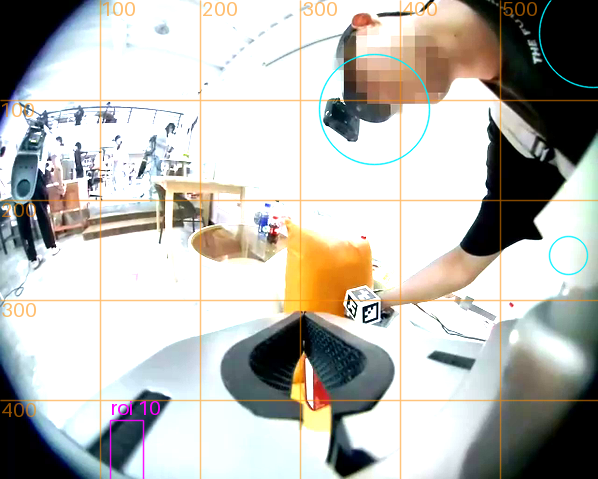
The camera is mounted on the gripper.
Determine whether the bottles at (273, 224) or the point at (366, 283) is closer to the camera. Should be the point at (366, 283).
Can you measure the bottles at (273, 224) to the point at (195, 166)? About 119.7 inches.
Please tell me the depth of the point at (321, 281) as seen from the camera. Depth: 15.6 inches.
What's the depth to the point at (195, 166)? Roughly 94.4 inches from the viewpoint.
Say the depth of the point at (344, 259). The point at (344, 259) sits about 17.9 inches away.
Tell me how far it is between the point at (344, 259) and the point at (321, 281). About 4.5 inches.
